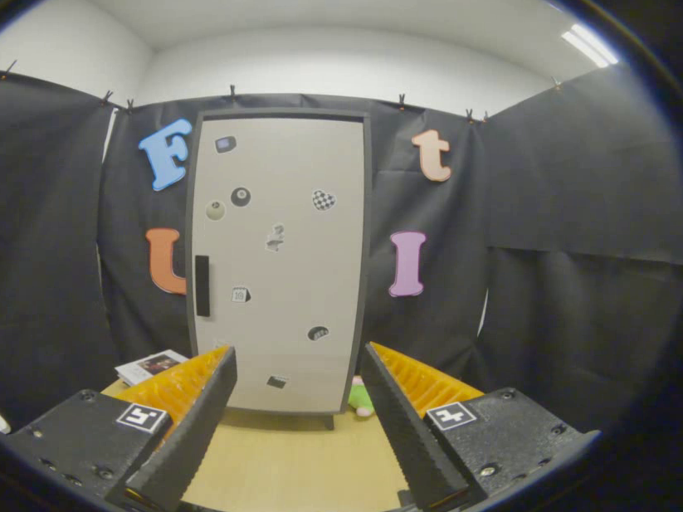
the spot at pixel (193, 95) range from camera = 103.1 centimetres
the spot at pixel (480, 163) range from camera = 114.5 centimetres
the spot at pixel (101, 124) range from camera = 74.5 centimetres
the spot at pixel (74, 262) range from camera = 69.8 centimetres
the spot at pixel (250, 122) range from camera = 50.2 centimetres
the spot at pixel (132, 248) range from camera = 88.8 centimetres
